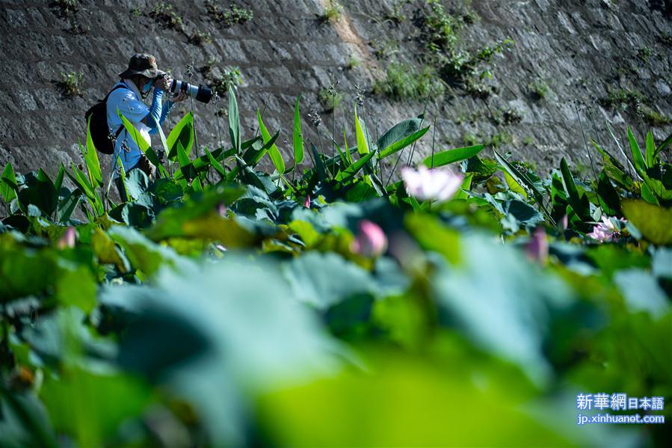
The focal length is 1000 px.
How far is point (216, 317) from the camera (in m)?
2.743
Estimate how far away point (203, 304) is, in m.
2.751
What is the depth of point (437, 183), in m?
3.451
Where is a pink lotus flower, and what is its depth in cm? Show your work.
Location: (431, 183)
Endpoints: (404, 180), (461, 185)
Apparent size = √((461 − 404)² + (185 − 180)²) = 57 px
Actual size ≈ 19.9 cm
Depth = focal length × actual size / apparent size = 1000 × 19.9 / 57 = 349.1 cm
